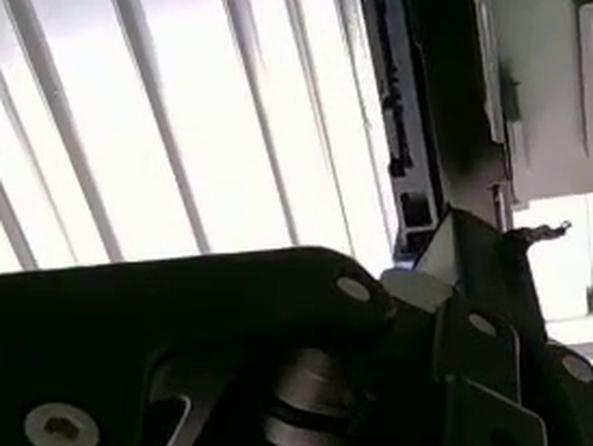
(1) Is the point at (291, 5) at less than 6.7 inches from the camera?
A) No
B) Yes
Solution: A)
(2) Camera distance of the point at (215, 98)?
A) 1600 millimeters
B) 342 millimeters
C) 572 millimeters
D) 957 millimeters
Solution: B)
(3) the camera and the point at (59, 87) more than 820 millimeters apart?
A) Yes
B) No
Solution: B)
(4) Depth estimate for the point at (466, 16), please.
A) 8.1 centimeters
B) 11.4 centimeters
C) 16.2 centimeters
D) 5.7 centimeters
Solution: C)
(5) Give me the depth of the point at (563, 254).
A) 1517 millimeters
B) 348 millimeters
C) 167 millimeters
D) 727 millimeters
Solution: B)
